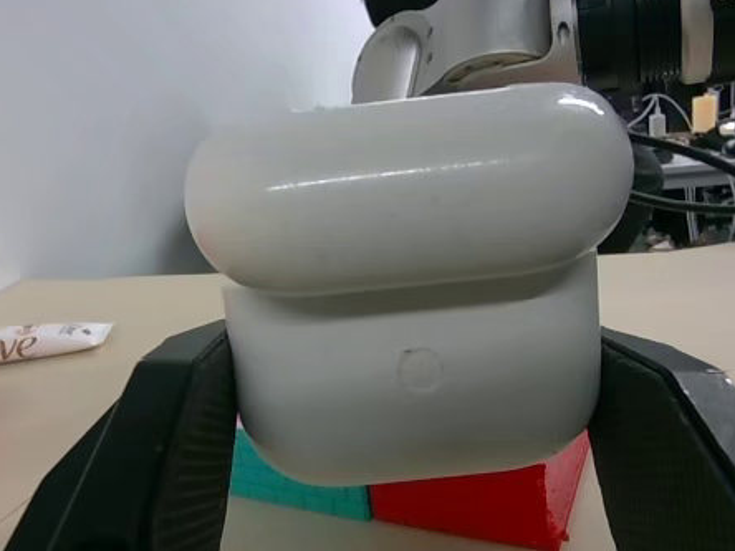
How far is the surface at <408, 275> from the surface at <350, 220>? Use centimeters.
1.0
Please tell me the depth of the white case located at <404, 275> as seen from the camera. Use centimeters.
7.8
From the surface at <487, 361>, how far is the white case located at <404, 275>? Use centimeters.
1.6
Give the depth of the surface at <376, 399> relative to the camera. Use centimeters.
8.2
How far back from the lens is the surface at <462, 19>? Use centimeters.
26.4
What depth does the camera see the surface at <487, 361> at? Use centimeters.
8.1
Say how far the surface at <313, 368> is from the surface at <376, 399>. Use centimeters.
0.9
